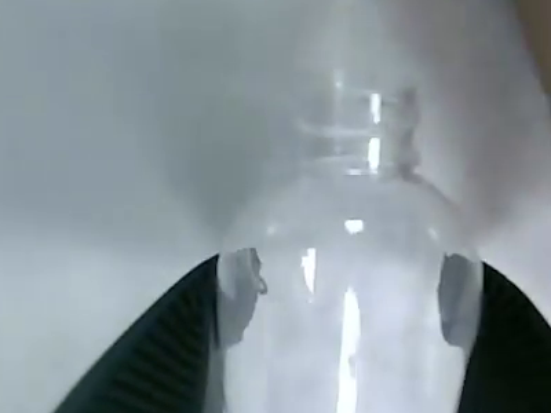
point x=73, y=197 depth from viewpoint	12.7cm
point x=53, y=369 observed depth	14.2cm
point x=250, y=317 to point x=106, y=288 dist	3.1cm
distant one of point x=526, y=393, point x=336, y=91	point x=336, y=91
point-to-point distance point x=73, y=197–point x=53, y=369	4.1cm
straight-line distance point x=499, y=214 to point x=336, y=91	4.2cm
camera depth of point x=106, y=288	13.4cm
